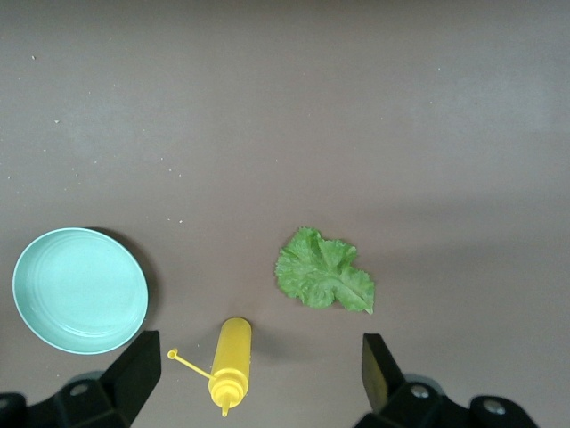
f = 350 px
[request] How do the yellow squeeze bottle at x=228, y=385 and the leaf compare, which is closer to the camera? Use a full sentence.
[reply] Between the yellow squeeze bottle at x=228, y=385 and the leaf, the one that comes first in depth is the yellow squeeze bottle.
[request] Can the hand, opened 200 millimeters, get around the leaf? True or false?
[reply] true
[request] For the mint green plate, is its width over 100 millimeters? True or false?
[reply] true
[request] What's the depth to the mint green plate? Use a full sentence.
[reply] The range from the camera to the mint green plate is 527 millimeters.
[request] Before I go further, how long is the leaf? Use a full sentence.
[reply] The physical length of the leaf comes to roughly 157 millimeters.
